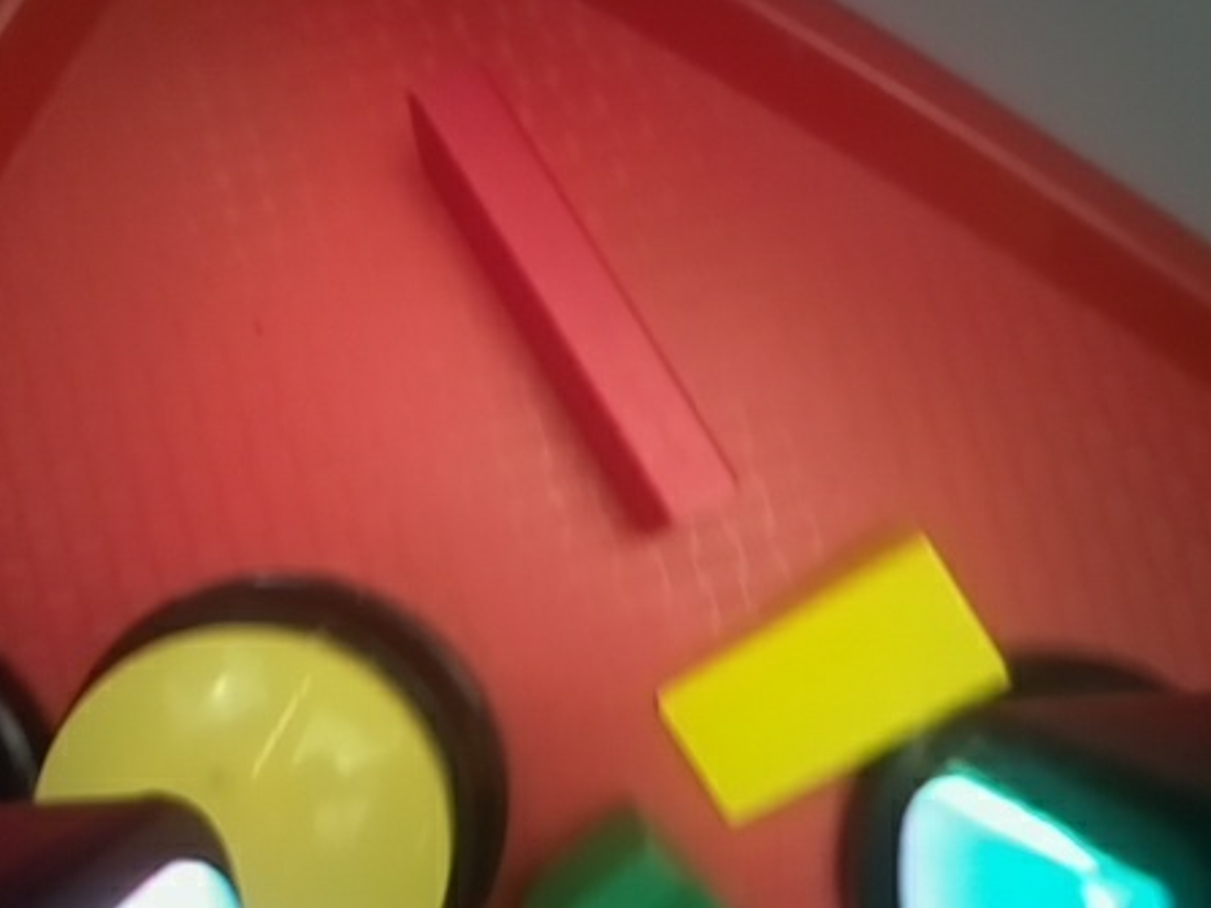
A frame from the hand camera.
- breadth of the yellow wedge block: 3.1 centimeters
- object length the yellow wedge block: 6.0 centimeters
- nearest to cam (the yellow wedge block|the yellow button @ <280, 733>): the yellow button
